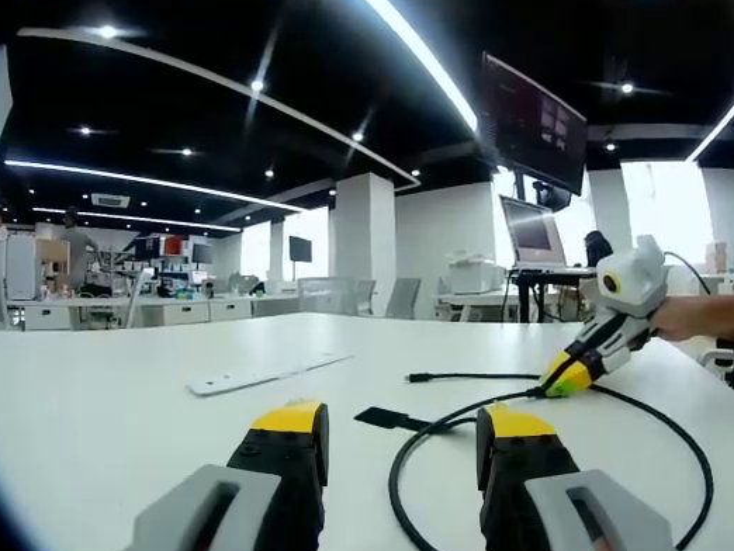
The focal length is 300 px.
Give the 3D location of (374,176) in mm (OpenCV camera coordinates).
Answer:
(102, -1529, 4417)

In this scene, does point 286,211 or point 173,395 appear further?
point 286,211

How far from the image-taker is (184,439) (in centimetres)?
19.3

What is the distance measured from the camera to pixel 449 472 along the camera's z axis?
6.52 inches

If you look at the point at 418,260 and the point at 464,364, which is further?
the point at 418,260

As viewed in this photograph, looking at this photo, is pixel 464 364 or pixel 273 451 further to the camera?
pixel 464 364

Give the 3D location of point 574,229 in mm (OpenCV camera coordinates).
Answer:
(3153, -687, 3699)

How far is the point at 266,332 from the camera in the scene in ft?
2.476

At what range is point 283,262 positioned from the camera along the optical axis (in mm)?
6211

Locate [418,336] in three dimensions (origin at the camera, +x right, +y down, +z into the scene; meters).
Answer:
(0.117, 0.141, 0.667)

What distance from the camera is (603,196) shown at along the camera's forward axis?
3.392 m

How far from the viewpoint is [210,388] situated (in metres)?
0.308

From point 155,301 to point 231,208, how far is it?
484.8cm

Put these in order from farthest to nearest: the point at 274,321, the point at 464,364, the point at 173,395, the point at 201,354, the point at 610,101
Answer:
the point at 610,101 > the point at 274,321 > the point at 201,354 > the point at 464,364 > the point at 173,395

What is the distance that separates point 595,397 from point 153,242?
5032 mm

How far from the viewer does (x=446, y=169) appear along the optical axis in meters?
4.506

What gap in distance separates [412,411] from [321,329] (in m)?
0.558

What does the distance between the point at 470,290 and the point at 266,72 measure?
280.0cm

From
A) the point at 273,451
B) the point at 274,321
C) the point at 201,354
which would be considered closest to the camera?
the point at 273,451

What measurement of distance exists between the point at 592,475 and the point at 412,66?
10.002 ft

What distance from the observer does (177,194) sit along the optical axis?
5073 millimetres

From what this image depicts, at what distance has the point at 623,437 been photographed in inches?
5.50

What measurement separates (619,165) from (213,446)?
5353 millimetres
